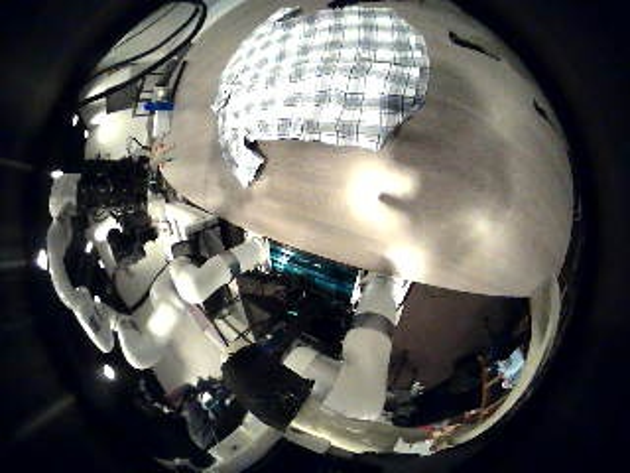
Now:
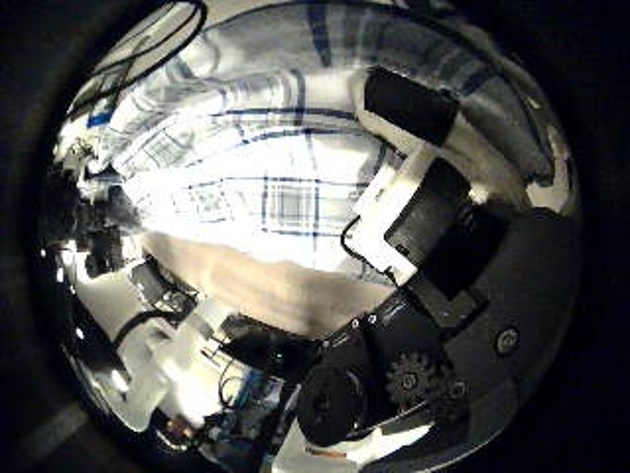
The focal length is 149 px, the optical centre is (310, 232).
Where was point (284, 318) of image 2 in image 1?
[307, 231]
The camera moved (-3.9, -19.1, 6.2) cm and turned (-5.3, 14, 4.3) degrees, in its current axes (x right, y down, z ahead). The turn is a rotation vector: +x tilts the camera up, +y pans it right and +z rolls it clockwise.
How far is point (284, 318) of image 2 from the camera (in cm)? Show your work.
In image 1: (307, 231)
Lens distortion: too large to triangulate
Depth: about 25.6 cm
